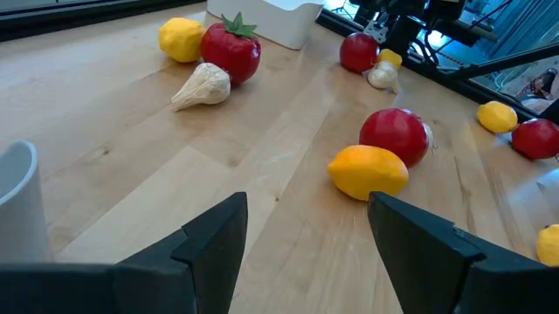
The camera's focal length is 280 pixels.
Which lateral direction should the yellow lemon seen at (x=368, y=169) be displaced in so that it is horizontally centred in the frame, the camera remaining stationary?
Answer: left
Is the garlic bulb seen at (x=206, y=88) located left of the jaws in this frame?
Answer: yes
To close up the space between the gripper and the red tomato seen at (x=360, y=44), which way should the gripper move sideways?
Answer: right
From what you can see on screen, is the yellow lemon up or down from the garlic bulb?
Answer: down
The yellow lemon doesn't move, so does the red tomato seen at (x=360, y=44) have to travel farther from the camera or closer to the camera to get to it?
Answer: closer
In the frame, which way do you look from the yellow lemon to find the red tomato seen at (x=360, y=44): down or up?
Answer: up
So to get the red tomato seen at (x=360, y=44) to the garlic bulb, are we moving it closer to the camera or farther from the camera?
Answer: closer
